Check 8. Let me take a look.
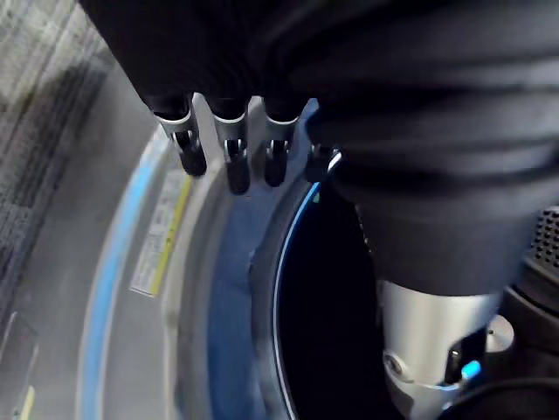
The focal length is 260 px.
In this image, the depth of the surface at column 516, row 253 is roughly 5.1 centimeters.
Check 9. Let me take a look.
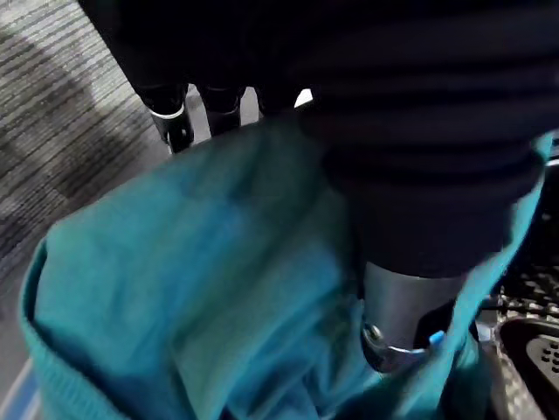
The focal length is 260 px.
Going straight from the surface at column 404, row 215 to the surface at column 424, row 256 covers 1.3 centimeters.
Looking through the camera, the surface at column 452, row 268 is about 6.7 centimeters away.
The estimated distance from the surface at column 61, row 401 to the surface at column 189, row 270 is 5.3 centimeters.
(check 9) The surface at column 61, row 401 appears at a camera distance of 8.0 centimeters.
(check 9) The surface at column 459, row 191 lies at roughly 5.3 centimeters from the camera.
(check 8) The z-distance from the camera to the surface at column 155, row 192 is 18.2 centimeters.
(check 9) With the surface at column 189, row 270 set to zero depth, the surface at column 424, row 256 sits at -2.4 centimeters.
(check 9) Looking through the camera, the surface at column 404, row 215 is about 6.0 centimeters away.
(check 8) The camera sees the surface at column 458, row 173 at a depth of 4.8 centimeters.
